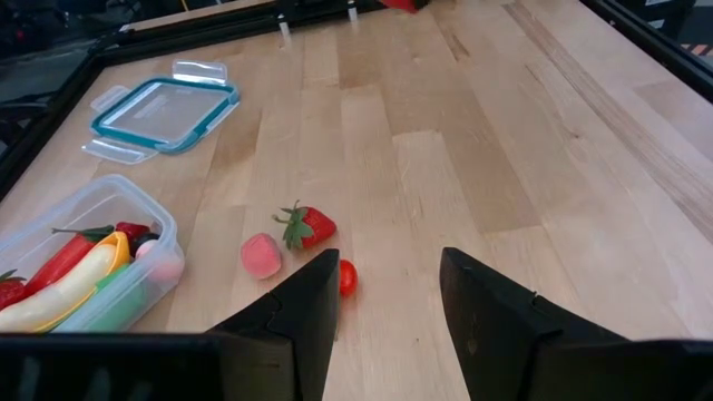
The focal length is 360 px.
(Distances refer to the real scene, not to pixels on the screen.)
- What's the distance between the point at (201, 240) and the point at (597, 164)? No need to be exact. Tell me briefly.
- About 13 inches, straight-line.
- I need to know: is the point at (215, 293) over 18 inches from the camera? Return a boolean.
- False
- Need the closer of the point at (490, 232) and the point at (591, 52) to the camera. Tell me briefly.
- Pretty sure it's the point at (490, 232).
- The point at (99, 51) nearer to the lens than the point at (253, 197)? Return a boolean.
- False
- Find the depth of the point at (597, 164). No need to be exact. Tell me briefly.
- The camera is 11 inches from the point at (597, 164).
